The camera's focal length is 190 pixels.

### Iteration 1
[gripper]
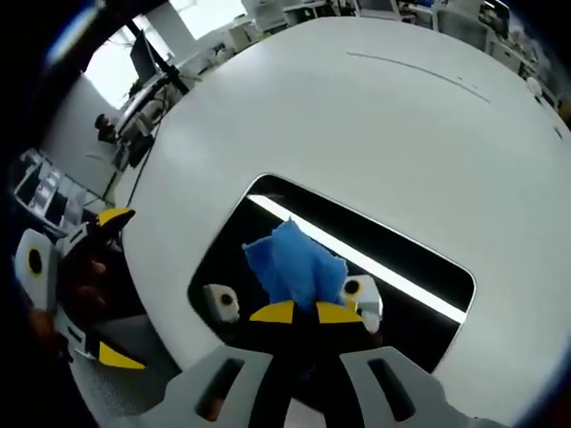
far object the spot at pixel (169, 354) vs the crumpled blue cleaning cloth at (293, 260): The spot at pixel (169, 354)
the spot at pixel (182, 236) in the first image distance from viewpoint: 202 mm
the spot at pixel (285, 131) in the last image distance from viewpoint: 214 mm

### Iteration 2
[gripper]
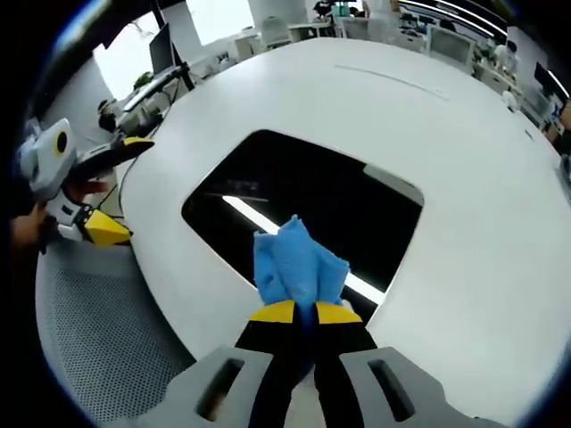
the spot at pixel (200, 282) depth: 159 mm
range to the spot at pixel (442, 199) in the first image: 134 mm
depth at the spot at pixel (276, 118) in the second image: 264 mm

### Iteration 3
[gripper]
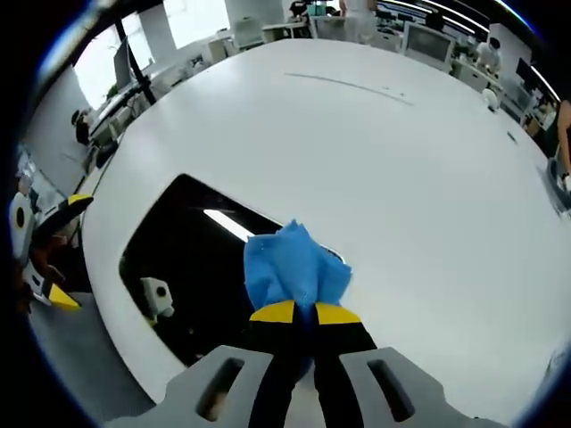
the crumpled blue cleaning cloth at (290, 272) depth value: 123 mm
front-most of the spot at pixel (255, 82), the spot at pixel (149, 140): The spot at pixel (149, 140)
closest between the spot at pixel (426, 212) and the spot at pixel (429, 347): The spot at pixel (429, 347)
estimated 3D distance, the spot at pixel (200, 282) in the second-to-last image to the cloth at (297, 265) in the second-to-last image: 106 mm
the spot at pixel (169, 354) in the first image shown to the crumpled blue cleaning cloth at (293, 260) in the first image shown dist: 216 mm
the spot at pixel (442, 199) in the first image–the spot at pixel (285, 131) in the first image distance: 190 mm
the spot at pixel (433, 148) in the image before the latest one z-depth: 193 mm
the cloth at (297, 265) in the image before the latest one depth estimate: 122 mm
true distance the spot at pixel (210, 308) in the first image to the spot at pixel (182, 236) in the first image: 99 mm
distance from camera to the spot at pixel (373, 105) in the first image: 195 mm
